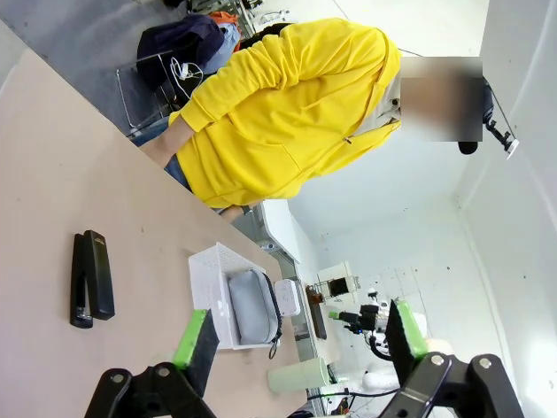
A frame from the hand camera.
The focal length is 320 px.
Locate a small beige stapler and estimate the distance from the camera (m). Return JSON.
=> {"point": null, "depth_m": null}
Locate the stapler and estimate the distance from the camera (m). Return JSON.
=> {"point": [92, 276], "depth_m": 0.323}
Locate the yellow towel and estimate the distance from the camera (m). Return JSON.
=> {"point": null, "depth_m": null}
